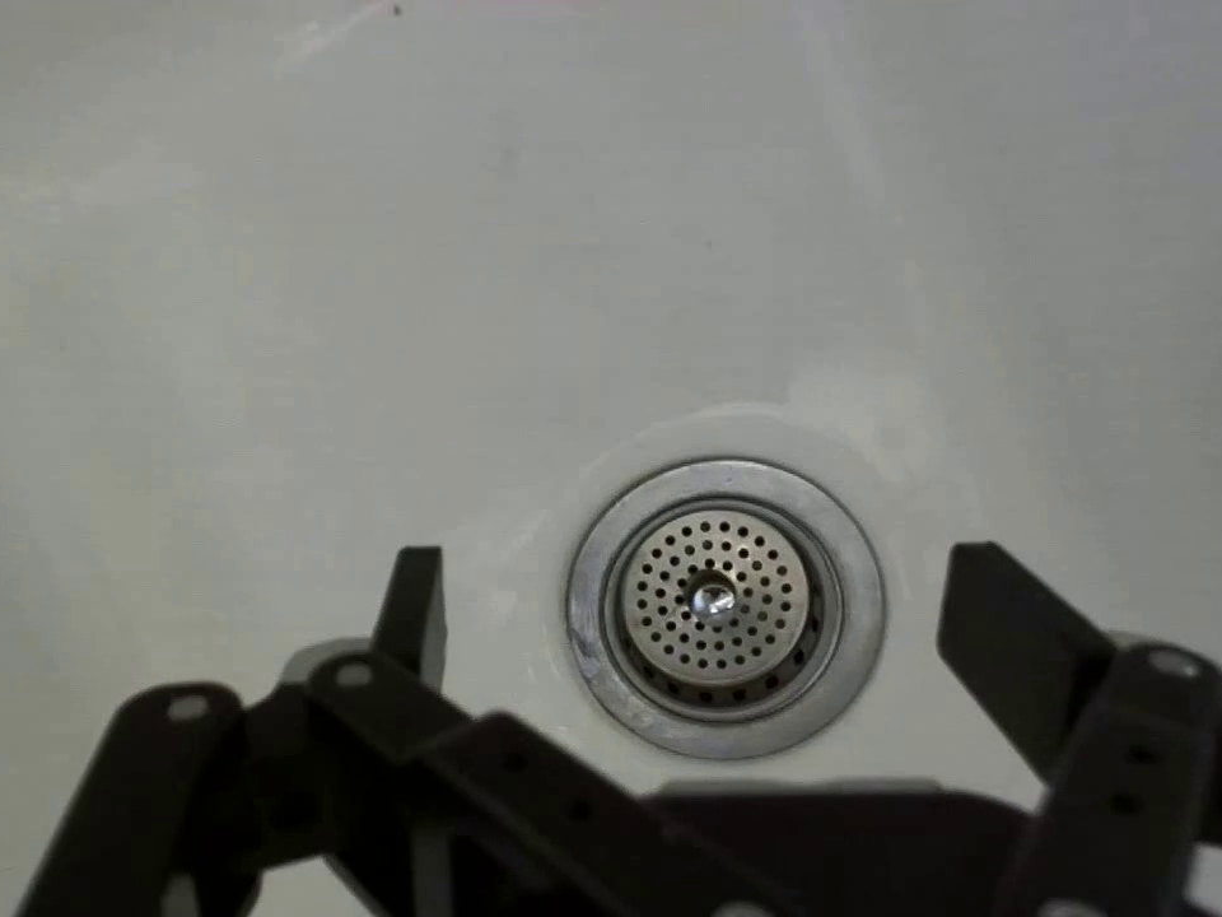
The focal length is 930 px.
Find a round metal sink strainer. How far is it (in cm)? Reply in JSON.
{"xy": [724, 583], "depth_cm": 33.6}
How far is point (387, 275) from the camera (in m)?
0.32
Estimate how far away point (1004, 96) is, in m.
0.29
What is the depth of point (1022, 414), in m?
0.31
